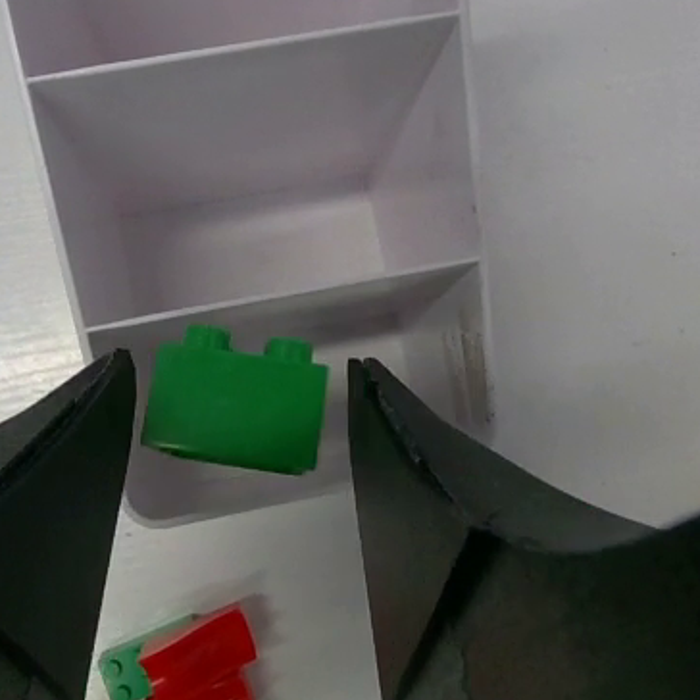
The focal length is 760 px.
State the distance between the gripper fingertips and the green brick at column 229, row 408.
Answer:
0.4in in a straight line.
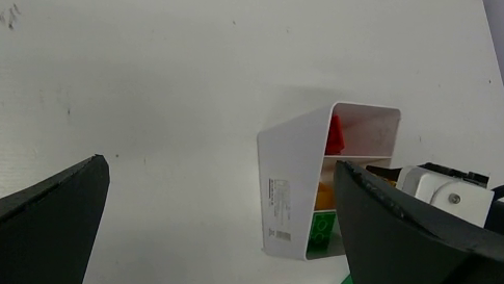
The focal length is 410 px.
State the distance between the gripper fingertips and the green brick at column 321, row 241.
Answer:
13.8in in a straight line.
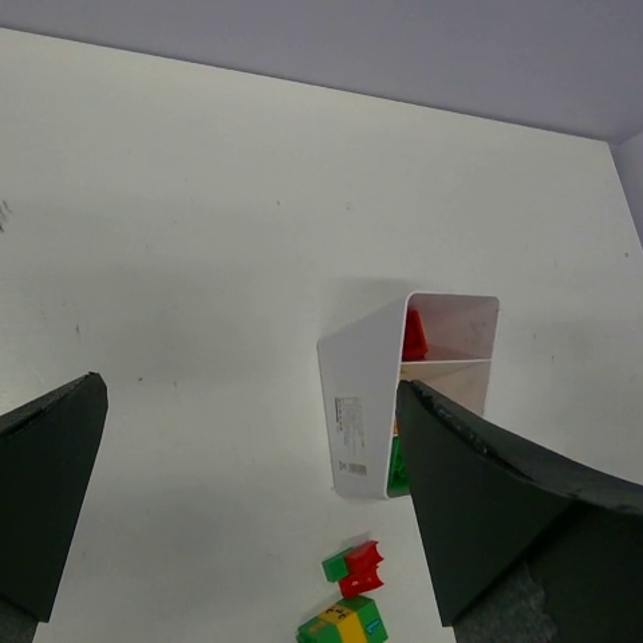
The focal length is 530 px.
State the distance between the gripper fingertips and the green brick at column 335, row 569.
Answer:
13.4in in a straight line.
